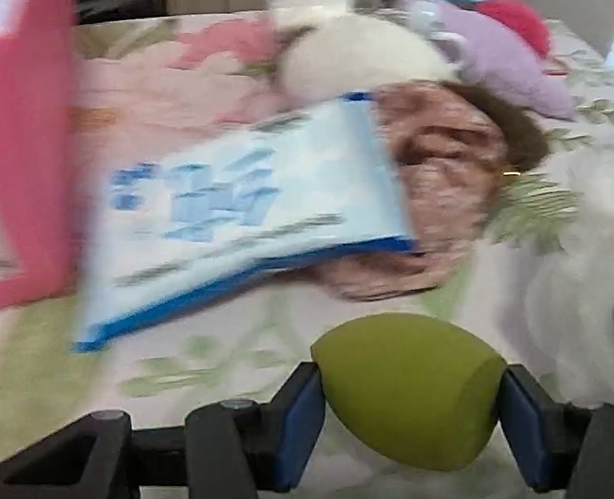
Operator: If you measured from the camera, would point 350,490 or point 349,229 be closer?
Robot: Point 350,490.
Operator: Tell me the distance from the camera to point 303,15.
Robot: 11.3 in.
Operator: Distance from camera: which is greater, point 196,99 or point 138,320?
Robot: Point 196,99.
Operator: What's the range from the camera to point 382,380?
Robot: 5.5 in.
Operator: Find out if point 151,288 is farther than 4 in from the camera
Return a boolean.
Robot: True
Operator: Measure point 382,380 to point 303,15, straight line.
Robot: 8.3 in.
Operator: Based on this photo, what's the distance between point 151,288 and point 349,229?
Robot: 2.9 in.
